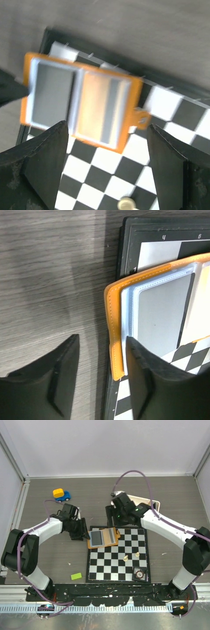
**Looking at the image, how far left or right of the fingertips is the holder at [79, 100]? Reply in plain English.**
Close to 0.037 m left.

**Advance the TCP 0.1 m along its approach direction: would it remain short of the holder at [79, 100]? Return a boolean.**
False

